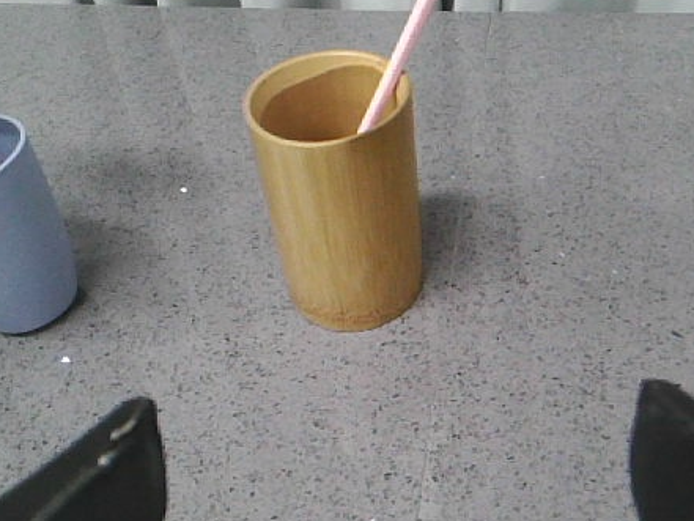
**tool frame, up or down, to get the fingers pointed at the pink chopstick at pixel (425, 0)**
Move the gripper up.

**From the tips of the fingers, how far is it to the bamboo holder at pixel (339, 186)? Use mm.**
Around 238 millimeters, I'd say.

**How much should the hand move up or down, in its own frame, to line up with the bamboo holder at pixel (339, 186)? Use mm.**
It's 31 millimeters down.

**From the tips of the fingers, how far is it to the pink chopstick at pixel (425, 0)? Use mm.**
Around 272 millimeters, I'd say.

